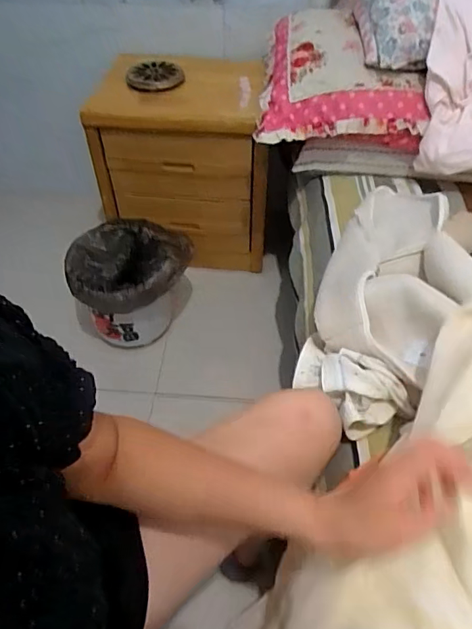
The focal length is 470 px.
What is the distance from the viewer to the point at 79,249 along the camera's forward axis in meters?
1.159

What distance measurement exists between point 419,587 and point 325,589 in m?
0.103

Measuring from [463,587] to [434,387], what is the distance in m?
0.203

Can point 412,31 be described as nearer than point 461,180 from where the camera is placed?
Yes

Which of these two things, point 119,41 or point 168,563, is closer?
point 168,563

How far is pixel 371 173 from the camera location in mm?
1081

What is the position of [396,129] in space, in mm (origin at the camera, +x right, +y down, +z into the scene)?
(327, -377, 965)

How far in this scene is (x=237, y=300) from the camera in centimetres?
153.0

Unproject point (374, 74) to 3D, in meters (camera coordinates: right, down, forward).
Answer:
(0.282, -0.489, 0.964)

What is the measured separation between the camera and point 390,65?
95.1cm

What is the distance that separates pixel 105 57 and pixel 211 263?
679mm

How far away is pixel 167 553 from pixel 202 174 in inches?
39.27

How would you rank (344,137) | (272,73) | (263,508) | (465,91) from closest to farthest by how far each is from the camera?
1. (263,508)
2. (465,91)
3. (344,137)
4. (272,73)

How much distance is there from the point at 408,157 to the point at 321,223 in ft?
0.751

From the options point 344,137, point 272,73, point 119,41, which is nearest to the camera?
point 344,137

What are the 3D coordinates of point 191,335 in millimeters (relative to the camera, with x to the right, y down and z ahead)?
(-140, 65, 1497)

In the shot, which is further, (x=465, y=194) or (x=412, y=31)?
(x=465, y=194)

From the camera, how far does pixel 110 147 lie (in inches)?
49.06

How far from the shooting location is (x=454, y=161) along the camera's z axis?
3.072ft

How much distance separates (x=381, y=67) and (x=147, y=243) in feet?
2.293

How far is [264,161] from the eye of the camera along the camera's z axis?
3.982 ft

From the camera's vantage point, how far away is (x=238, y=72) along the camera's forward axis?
1.274m

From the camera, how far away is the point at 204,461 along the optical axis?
45.4 cm
